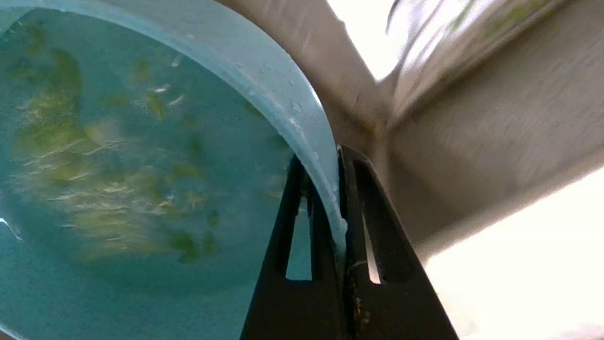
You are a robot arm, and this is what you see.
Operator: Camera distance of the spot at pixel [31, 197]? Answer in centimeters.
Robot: 14.5
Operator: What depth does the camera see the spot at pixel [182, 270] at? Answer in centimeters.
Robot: 16.3
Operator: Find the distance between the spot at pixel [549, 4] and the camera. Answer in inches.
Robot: 15.5
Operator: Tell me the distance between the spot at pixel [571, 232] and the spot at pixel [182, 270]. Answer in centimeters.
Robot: 27.4
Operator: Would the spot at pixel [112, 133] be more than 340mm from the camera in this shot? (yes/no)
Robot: no
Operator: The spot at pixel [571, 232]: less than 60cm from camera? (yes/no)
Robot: yes
